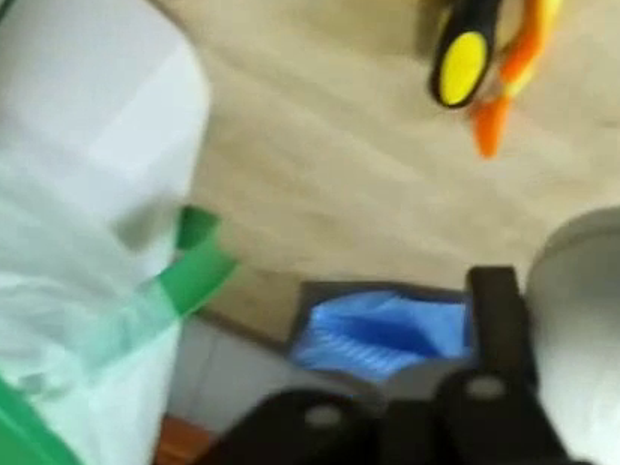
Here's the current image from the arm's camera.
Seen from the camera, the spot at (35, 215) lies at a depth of 17.1 in.
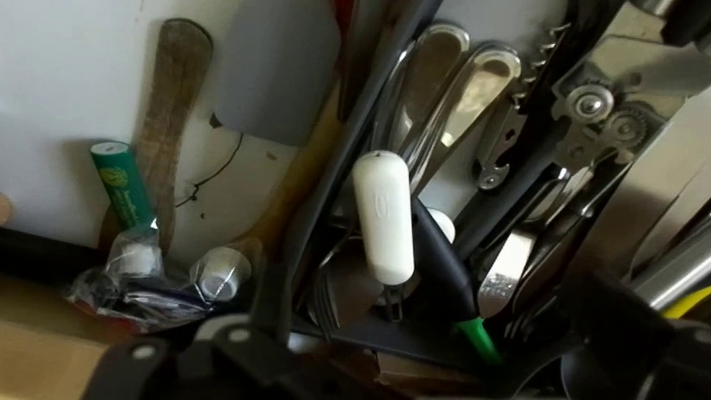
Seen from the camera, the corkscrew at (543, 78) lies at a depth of 10.6 in.
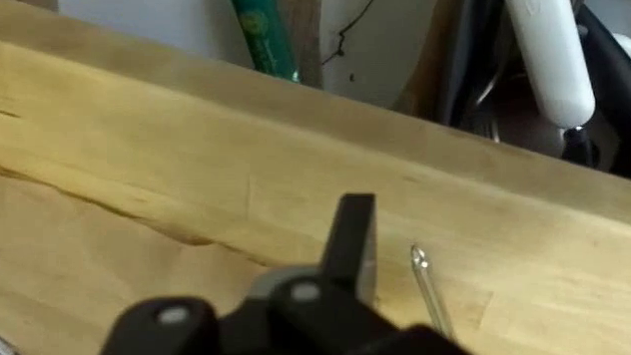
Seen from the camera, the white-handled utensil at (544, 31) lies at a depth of 13.1 in.
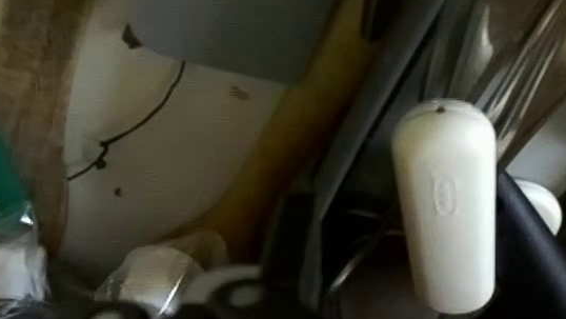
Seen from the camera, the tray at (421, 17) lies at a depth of 7.0 in.
